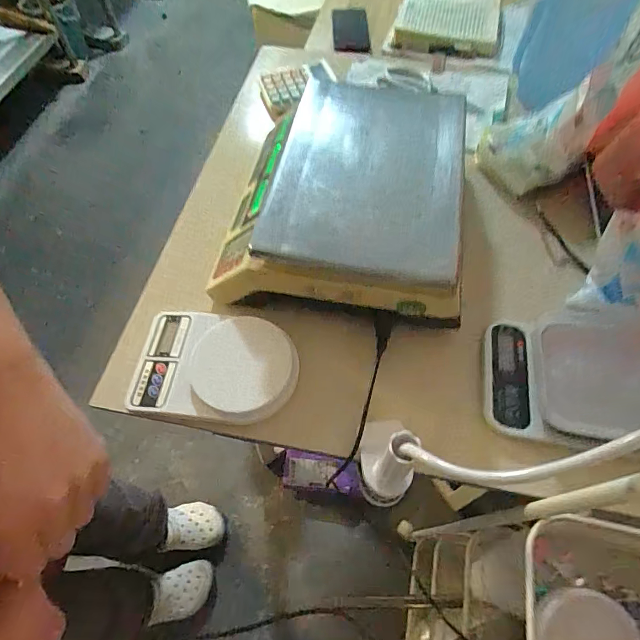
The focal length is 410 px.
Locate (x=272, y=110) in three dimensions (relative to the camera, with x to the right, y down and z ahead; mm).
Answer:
(-92, -403, 796)

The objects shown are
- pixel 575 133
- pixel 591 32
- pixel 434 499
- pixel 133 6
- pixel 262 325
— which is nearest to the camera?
pixel 262 325

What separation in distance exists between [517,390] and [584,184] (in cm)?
32.2

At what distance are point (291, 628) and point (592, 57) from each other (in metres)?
1.44

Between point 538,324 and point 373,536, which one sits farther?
point 373,536

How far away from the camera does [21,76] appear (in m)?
2.00

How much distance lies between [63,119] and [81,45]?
1.193ft

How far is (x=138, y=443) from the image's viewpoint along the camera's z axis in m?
1.16

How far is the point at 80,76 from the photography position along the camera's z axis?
2.10 m

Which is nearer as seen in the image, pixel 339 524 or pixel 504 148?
pixel 504 148

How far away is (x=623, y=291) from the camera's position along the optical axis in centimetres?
51.2

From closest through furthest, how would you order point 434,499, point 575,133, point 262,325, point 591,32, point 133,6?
point 262,325 → point 575,133 → point 591,32 → point 434,499 → point 133,6

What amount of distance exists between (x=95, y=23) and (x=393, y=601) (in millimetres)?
2607

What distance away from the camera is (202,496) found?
1150 millimetres

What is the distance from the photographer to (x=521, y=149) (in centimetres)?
63.4

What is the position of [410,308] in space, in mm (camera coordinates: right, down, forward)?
(104, -14, 477)

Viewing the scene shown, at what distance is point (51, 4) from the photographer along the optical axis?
6.121ft

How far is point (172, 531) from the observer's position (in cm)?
106.1

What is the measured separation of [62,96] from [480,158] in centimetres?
225.2

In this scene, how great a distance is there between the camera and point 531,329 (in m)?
0.51

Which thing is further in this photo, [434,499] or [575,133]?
[434,499]

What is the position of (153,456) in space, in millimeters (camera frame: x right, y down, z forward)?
(-467, 382, 1160)

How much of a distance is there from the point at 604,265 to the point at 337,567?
0.95m
